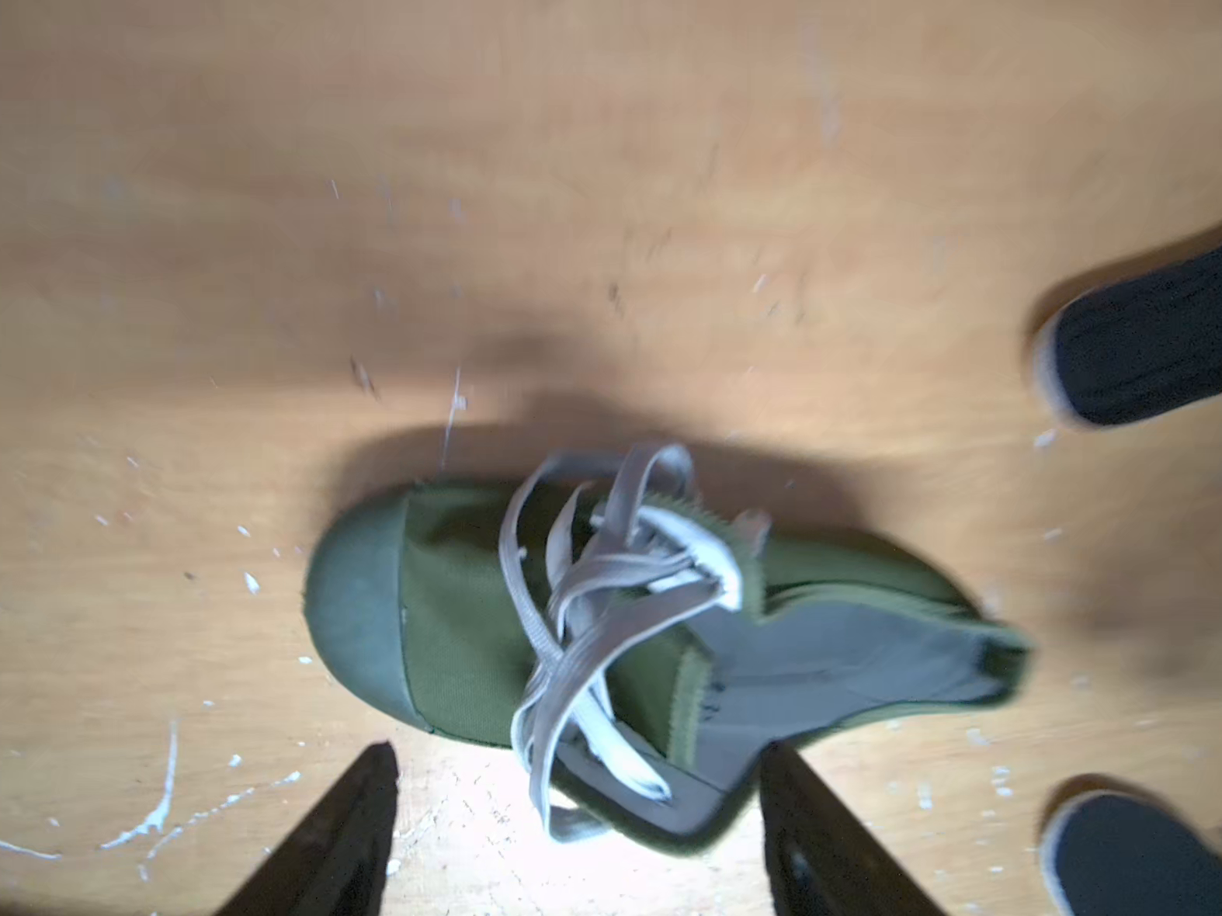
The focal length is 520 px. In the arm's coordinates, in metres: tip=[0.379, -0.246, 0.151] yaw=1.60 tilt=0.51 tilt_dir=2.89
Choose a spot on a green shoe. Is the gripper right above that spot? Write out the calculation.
Green shoe: at (473, 622)
Spot straight below the gripper: (532, 655)
Gap right in the picture ≈ -0.018 m
Gap up in the picture ≈ 0.002 m
Picture right, in the arm's axes = (cos(yaw), sin(yaw)) = (cos(1.60), sin(1.60)) = (-0.029, 1.000)
Picture up, in the arm's axes = (-sin(yaw), cos(yaw)) = (-1.000, -0.029)
Move = gap right × picture right + gap up × picture up = -0.018 × (-0.029, 1.000) + 0.002 × (-1.000, -0.029) = (-0.001, -0.018) m
New position = tip + move = (0.379, -0.246) + (-0.001, -0.018) = (0.378, -0.264) m
Distance to move = √((-0.001)² + (-0.018)²) = 0.018 m
Lined up (within 0.02 m)? 0.018 < 0.02, so yes
